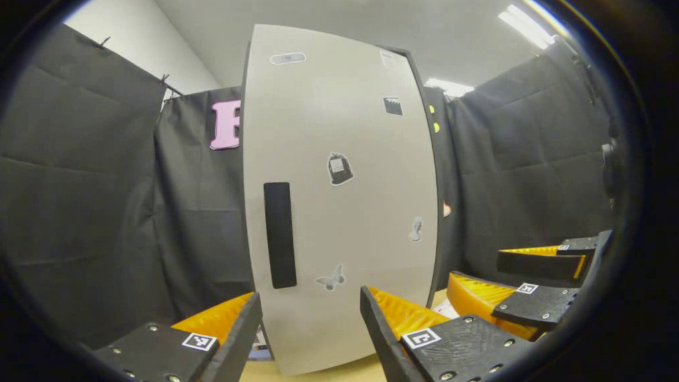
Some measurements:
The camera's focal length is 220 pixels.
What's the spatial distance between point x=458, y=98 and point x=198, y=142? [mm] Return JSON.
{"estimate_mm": 1667}
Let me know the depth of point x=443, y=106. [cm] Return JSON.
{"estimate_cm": 124.8}
